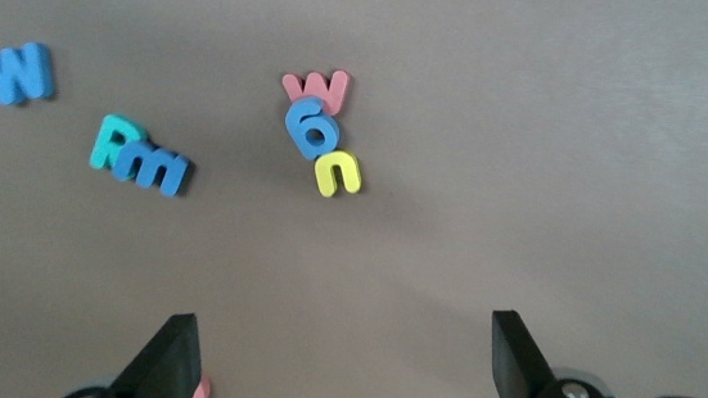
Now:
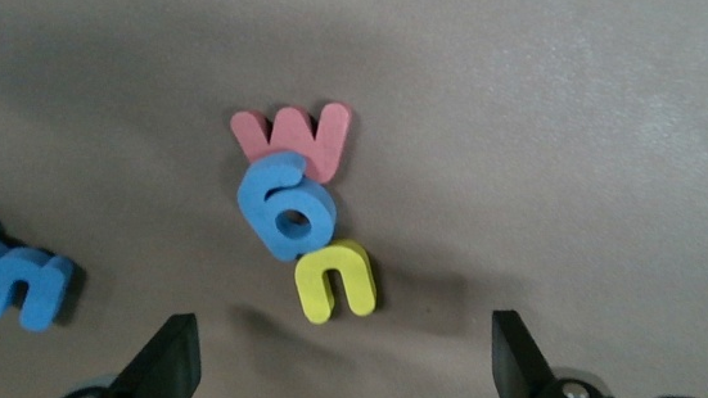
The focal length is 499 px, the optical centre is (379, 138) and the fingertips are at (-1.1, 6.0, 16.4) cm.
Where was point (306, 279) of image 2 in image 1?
[321, 170]
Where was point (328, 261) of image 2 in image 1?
[334, 160]
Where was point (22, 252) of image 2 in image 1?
[164, 150]
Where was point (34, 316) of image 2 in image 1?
[167, 188]
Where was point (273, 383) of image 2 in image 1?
[299, 233]
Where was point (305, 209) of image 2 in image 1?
[322, 129]
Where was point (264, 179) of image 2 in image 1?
[299, 110]
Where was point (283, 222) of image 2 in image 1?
[309, 136]
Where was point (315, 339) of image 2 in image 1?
[325, 208]
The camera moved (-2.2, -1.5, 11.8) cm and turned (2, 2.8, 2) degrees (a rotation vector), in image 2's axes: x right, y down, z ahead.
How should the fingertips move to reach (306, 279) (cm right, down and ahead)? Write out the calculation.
Same point in image 1: (321, 170)
Lens distortion: small
Without the rotation = (321, 170) rotated by (-2, -2.8, -2) degrees = (297, 190)
Disparity in y = 190 - 279 = -89 px
Pixels from centre = 190 - 138 = 52 px
Depth = (focal length · move down - pixels from centre · move ahead) / disparity = (499 · (-1.5) - 52 · 11.8) / (-89) = (-748.5 - 613.6) / (-89) = -1362.1 / (-89) = 15.3 cm
Right of the camera = (x - centre x) · depth / focal length = (306 - 379) · 15.3 / 499 = -2.2 cm
Down from the camera = (y - centre y) · depth / focal length = (279 - 138) · 15.3 / 499 = 4.3 cm
From the fingertips = (right, down, depth) - fingertips = (-2.2, 4.3, 15.3) - (-1.1, 6.0, 16.4) = (-1.1, -1.7, -1.1) cm
Between the fingers? maybe
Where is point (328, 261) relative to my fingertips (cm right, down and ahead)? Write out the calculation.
Same point in image 1: (334, 160)
Lens distortion: small
Without the rotation = (334, 160) rotated by (-2, -2.8, -2) degrees = (310, 180)
Disparity in y = 180 - 261 = -81 px
Pixels from centre = 180 - 138 = 42 px
Depth = (focal length · move down - pixels from centre · move ahead) / disparity = (499 · (-1.5) - 42 · 11.8) / (-81) = (-748.5 - 495.6) / (-81) = -1244.1 / (-81) = 15.4 cm
Right of the camera = (x - centre x) · depth / focal length = (328 - 379) · 15.4 / 499 = -1.6 cm
Down from the camera = (y - centre y) · depth / focal length = (261 - 138) · 15.4 / 499 = 3.8 cm
From the fingertips = (right, down, depth) - fingertips = (-1.6, 3.8, 15.4) - (-1.1, 6.0, 16.4) = (-0.5, -2.2, -1.0) cm
Between the fingers? no
